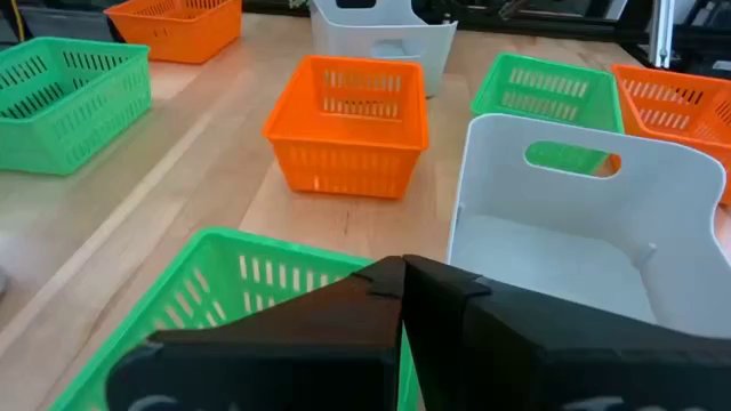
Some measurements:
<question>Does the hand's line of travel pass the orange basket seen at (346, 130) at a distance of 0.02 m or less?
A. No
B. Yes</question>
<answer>A.</answer>
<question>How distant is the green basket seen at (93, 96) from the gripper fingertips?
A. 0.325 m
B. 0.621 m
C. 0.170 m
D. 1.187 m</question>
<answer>A.</answer>
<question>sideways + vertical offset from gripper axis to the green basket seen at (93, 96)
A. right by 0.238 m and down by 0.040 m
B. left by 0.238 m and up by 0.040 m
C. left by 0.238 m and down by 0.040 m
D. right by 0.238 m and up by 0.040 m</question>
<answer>B.</answer>
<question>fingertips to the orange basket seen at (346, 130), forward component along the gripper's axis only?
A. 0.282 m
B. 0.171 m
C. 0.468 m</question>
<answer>A.</answer>
